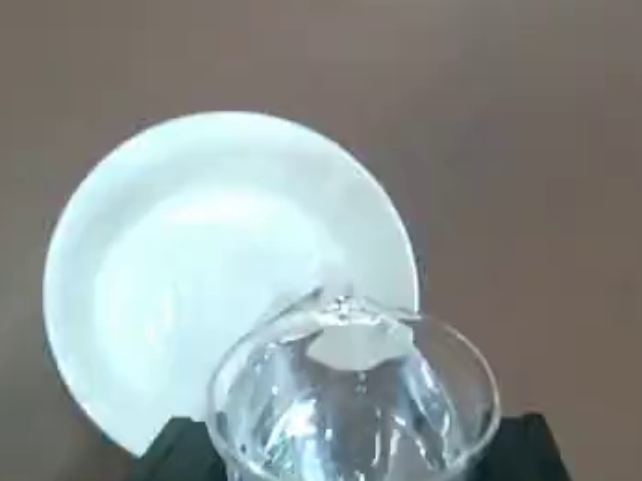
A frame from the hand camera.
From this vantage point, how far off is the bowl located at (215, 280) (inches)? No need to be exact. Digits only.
10
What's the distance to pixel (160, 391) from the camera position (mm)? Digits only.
228
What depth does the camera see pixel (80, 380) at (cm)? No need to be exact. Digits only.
22
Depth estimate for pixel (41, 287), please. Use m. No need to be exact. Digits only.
0.26
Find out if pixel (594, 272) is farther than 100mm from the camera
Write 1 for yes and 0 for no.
1
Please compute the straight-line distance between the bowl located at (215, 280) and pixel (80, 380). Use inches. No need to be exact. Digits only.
2
